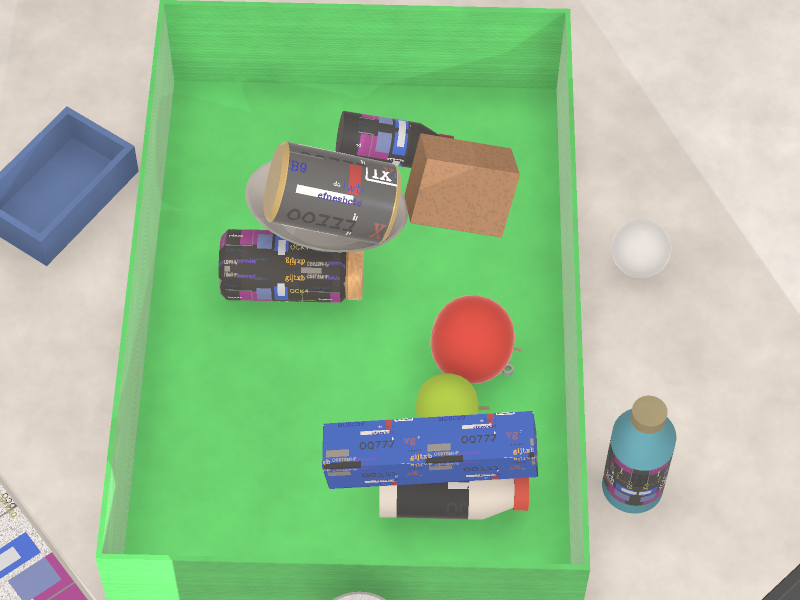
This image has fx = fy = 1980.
The bottle at (x=380, y=138) has a depth from the camera of 1.88 metres.
The image puts the can at (x=332, y=193) at a depth of 1.75 metres.
The camera's distance to point (x=24, y=145) comes out to 1.98 metres.
